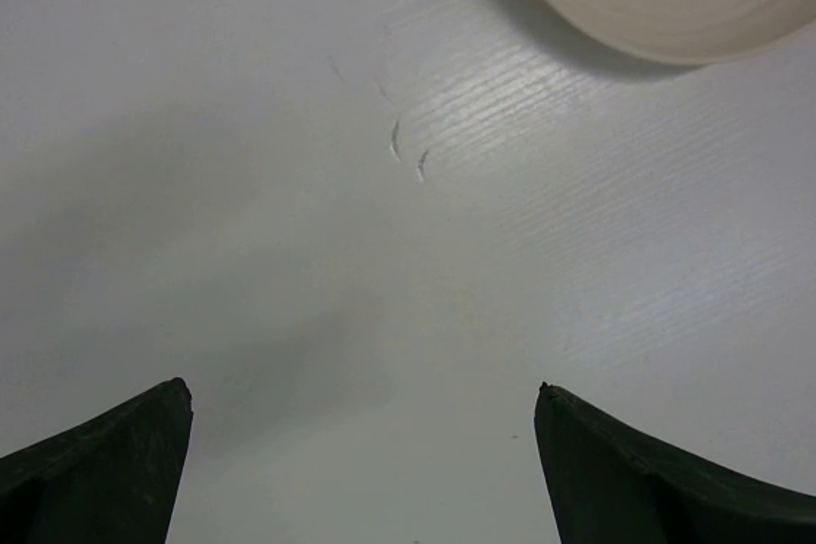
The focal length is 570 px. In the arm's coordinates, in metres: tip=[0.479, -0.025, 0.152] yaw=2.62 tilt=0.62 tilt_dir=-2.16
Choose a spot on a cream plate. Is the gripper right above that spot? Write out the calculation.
Cream plate: pixel (682, 5)
Spot straight below the gripper: (363, 297)
Offset right in the image ~ 0.141 m
Offset up in the image ~ 0.128 m
Image right, in the arm's axes = (cos(yaw), sin(yaw)) = (cos(2.62), sin(2.62)) = (-0.867, 0.498)
Image up, in the arm's axes = (-sin(yaw), cos(yaw)) = (-0.498, -0.867)
Move = offset right * image right + offset up * image up = 0.141 * (-0.867, 0.498) + 0.128 * (-0.498, -0.867) = (-0.186, -0.041) m
New position = tip + move = (0.479, -0.025) + (-0.186, -0.041) = (0.293, -0.066) m
Distance to move = sqrt((-0.186)**2 + (-0.041)**2) = 0.190 m
Lined up (within 0.02 m)? 0.190 >= 0.02, so no
